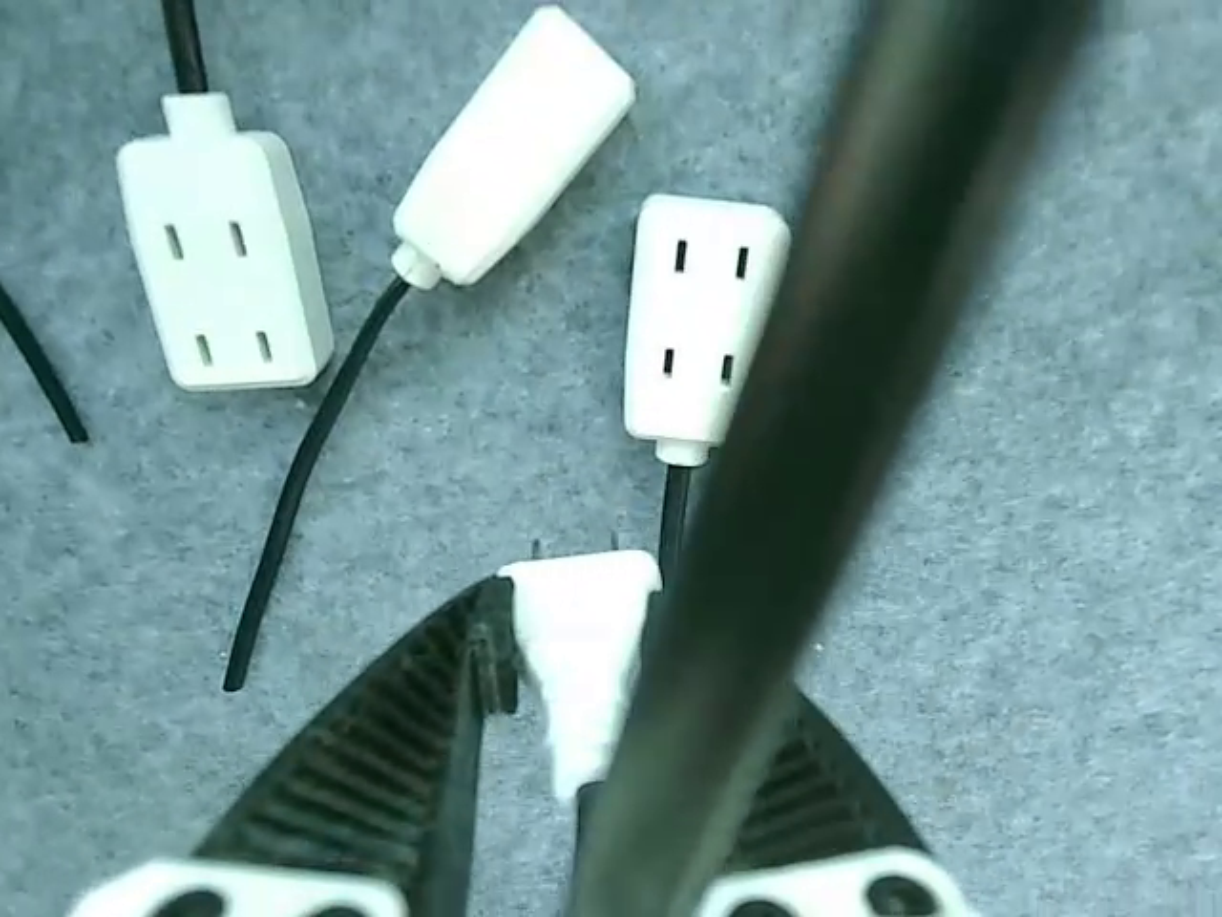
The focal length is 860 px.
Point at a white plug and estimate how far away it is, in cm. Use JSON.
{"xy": [218, 220], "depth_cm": 16.5}
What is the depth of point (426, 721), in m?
0.099
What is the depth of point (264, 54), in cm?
17.3
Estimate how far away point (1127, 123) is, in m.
0.176
